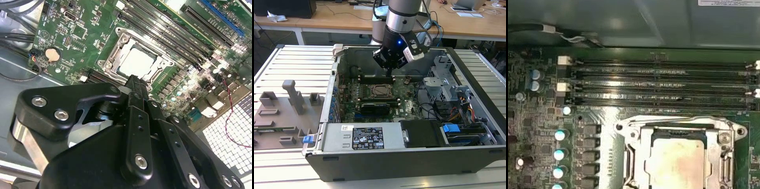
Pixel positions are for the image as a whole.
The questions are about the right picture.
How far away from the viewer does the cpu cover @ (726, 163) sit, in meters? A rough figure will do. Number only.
0.24
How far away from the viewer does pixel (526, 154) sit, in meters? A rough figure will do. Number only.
0.28
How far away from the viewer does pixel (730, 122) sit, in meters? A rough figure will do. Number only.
0.24
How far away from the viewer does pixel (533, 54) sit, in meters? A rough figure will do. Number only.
0.28
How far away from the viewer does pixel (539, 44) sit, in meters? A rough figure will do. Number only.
0.27
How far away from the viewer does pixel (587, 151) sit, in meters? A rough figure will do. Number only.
0.26
